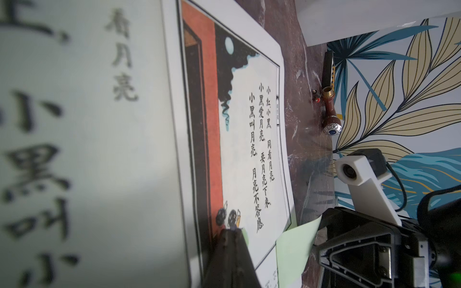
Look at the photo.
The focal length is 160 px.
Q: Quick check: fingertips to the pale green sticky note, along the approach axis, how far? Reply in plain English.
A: For the fingertips to be even with the pale green sticky note, the arm must advance 52 mm.
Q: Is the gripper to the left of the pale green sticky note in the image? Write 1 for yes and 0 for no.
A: 1
